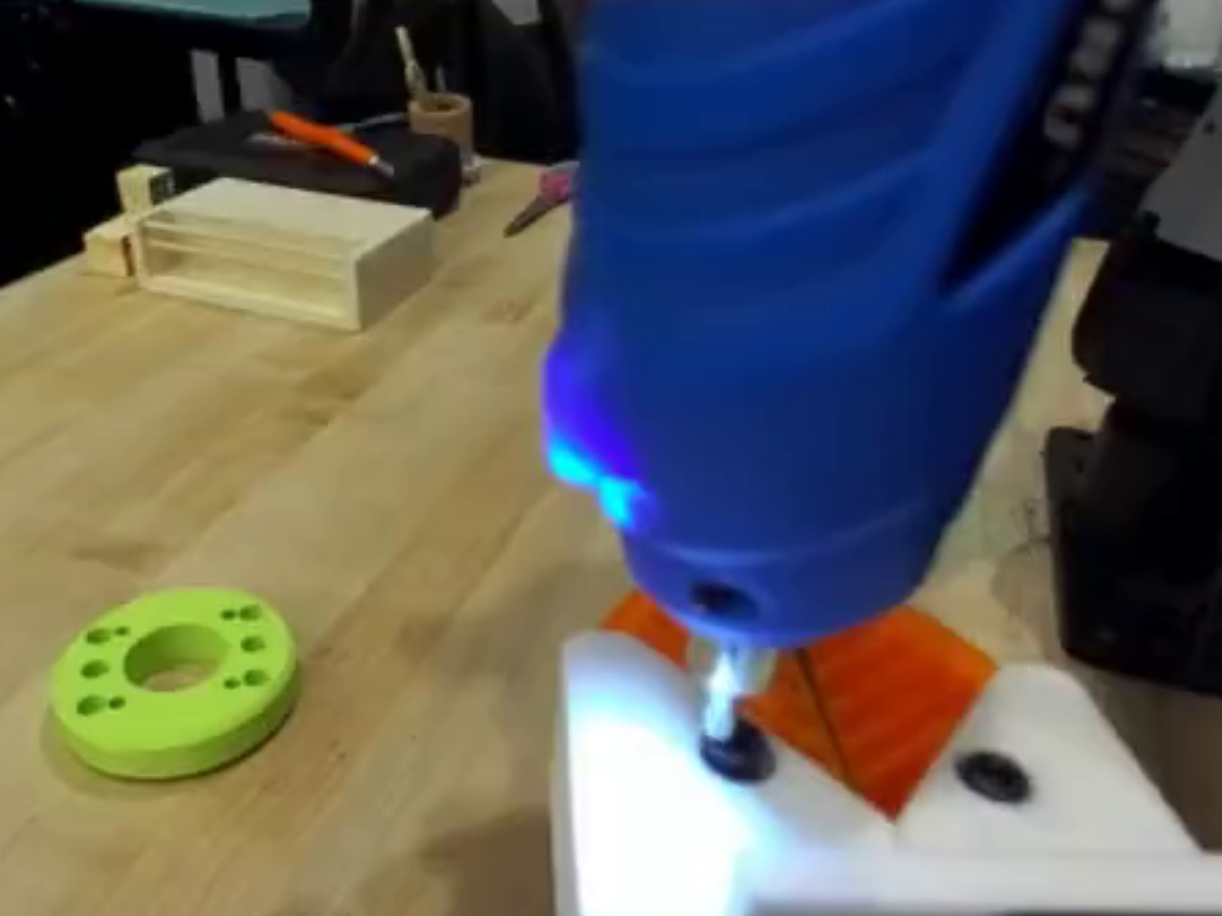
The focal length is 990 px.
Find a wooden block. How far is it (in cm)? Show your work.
Position in the image: (285, 252)
Edges: (137, 230), (429, 276)
Apparent span = sqrt((429 - 137)**2 + (276 - 230)**2) = 296 px
True span ~ 21.0 cm
Depth = focal length * true span / apparent span = 990 * 21.0 / 296 = 70.2 cm
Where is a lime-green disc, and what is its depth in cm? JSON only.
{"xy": [151, 728], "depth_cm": 34.6}
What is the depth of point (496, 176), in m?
0.975
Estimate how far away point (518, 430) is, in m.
0.566
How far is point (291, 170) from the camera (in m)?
0.785
